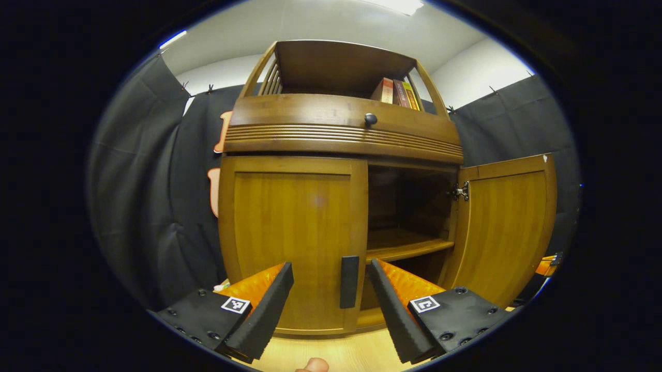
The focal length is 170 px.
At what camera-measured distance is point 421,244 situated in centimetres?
35.9

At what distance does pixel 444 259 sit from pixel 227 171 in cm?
58.6

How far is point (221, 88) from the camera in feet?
2.527

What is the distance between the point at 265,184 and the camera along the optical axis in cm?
26.5

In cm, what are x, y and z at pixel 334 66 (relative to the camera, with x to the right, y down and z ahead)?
(2.1, -60.8, 54.0)

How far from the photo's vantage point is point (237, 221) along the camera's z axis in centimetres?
25.5

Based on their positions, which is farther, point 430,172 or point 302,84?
point 302,84

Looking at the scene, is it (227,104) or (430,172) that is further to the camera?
(227,104)

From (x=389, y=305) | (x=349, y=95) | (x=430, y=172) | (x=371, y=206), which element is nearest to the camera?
(x=389, y=305)

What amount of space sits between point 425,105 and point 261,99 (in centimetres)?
114.8

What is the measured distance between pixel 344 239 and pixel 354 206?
7.1 centimetres

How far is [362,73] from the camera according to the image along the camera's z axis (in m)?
0.575

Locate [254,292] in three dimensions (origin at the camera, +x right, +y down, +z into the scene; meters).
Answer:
(-0.051, 0.080, 0.082)

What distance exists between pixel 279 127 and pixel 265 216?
0.179 metres

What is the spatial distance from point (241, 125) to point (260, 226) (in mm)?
213

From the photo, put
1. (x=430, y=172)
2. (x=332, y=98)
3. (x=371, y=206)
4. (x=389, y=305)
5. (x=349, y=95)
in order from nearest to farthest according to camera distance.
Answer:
(x=389, y=305) < (x=332, y=98) < (x=430, y=172) < (x=371, y=206) < (x=349, y=95)

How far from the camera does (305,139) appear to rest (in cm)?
27.0

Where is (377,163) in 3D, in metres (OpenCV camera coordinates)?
(0.088, -0.053, 0.295)

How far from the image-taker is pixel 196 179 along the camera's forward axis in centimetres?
67.9

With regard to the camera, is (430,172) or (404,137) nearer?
(404,137)

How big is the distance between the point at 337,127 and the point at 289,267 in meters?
0.260

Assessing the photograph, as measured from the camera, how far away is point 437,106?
377mm

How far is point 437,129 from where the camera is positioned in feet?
1.032
